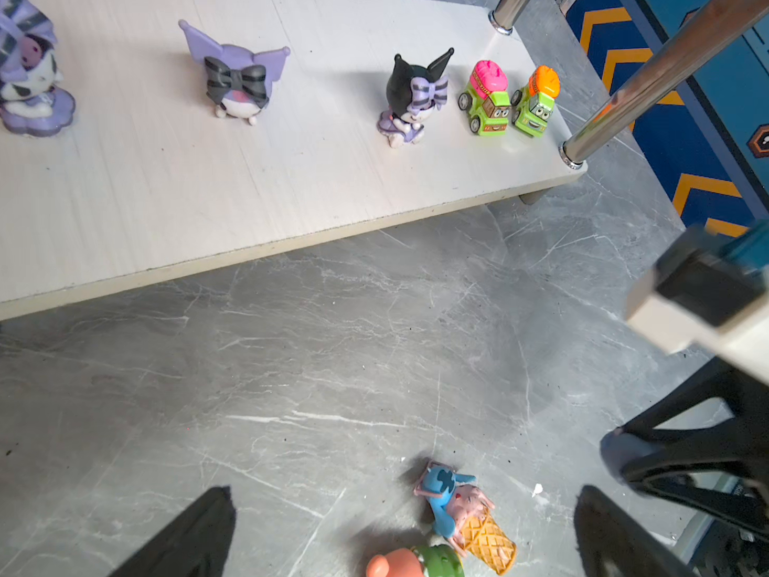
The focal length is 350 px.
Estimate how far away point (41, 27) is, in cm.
14.1
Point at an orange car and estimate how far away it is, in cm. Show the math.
Pixel: (534, 103)
Edges: (516, 91), (554, 107)
Span in the image = sqrt((554 - 516)^2 + (107 - 91)^2) = 41 px
Physical span: about 4.0 cm
Distance from the camera = focal length * physical span / span in the image = 350 * 4.0 / 41 = 34.1 cm
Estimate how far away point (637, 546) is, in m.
0.07
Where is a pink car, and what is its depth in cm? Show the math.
Pixel: (486, 100)
Edges: (457, 98), (510, 98)
Span in the image = 510 - 457 = 53 px
Physical span: about 4.4 cm
Distance from the camera = focal length * physical span / span in the image = 350 * 4.4 / 53 = 29.1 cm
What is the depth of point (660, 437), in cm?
22.9
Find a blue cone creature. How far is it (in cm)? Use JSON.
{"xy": [463, 515], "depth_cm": 23.4}
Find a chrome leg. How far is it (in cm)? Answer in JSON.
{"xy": [638, 88], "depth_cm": 28.8}
